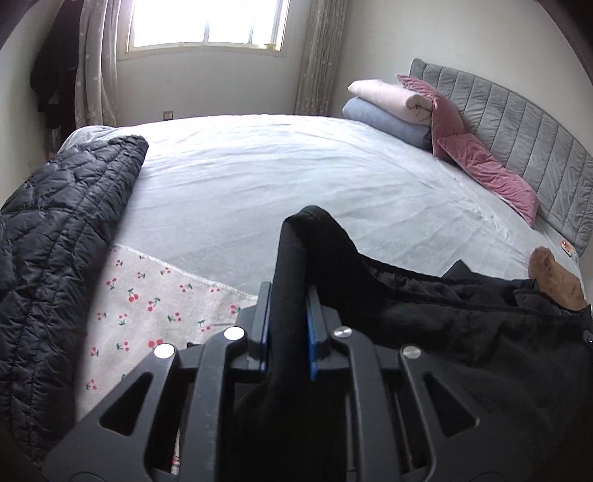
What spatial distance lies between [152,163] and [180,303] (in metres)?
0.379

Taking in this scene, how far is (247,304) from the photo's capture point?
209 millimetres

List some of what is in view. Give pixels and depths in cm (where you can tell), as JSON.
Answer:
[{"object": "black quilted jacket", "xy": [56, 241]}, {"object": "window", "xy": [208, 22]}, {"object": "black padded garment", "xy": [463, 326]}, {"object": "pale sheet", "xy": [259, 178], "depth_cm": 42.0}, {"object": "cherry-print cloth", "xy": [148, 307], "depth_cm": 18.2}]

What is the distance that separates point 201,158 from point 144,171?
0.133 meters

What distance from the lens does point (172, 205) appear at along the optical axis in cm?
31.8

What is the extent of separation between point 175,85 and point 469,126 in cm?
216.5

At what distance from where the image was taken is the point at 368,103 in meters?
1.187

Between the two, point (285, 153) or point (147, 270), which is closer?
point (147, 270)

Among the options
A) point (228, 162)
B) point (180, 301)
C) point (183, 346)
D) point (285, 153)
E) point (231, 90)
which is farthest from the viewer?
point (231, 90)

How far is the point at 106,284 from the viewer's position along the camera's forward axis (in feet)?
0.614

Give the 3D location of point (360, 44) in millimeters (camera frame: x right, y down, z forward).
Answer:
(702, -1850, 1565)

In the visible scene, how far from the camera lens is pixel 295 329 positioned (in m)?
0.088

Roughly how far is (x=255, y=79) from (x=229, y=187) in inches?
72.50

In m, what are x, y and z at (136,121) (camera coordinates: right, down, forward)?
(-1.211, -0.903, 1.373)

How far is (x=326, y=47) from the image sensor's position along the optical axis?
1.609m

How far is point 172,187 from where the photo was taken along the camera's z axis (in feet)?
1.174

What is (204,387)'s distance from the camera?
5.1 cm

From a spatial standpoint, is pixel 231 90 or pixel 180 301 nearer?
pixel 180 301
